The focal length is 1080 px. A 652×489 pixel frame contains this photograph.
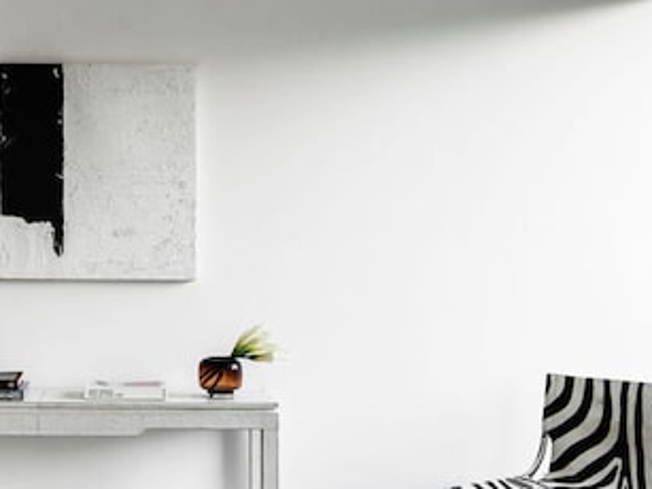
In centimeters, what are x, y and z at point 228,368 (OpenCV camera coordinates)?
(-33, 42, 363)

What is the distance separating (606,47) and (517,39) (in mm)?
330

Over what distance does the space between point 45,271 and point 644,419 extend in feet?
6.85

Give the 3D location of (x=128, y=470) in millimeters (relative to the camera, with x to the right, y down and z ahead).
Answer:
(-714, 818, 3854)

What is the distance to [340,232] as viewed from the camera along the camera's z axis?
3.98 meters

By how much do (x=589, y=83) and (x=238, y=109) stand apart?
4.23ft

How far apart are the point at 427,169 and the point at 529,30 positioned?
63cm

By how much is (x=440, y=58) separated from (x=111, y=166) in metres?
1.26

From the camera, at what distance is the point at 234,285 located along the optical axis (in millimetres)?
3927

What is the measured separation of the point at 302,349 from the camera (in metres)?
3.95

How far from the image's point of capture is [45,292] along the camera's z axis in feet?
12.6

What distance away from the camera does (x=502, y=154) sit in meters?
4.04

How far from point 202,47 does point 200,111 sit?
232 millimetres

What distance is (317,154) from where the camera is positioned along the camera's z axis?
397 cm

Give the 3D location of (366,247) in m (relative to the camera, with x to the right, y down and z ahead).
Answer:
(0.14, 0.01, 3.98)

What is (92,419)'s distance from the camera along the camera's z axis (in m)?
3.48

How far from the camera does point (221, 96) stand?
3.93 metres

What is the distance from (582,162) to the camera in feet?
13.4
